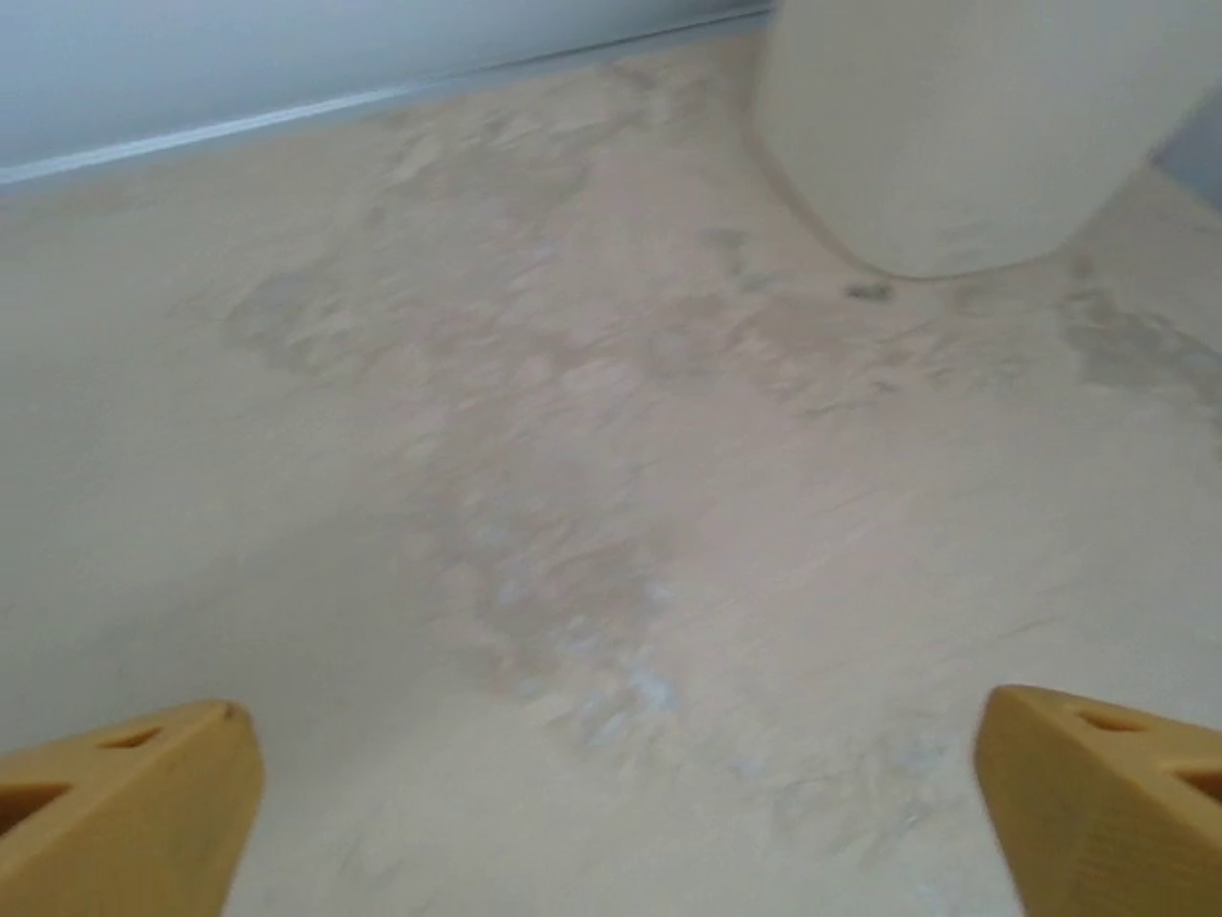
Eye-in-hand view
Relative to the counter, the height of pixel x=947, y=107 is 0.115 metres.
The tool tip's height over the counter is 0.204 metres.
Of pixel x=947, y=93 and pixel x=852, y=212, pixel x=947, y=93 is higher.
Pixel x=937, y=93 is 0.120 metres above the counter.
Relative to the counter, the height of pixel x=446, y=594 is 0.000 metres.
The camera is 0.300 metres above the counter.
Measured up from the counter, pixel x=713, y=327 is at 0.000 metres.
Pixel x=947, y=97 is 0.120 metres above the counter.
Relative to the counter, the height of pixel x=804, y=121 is 0.051 metres.
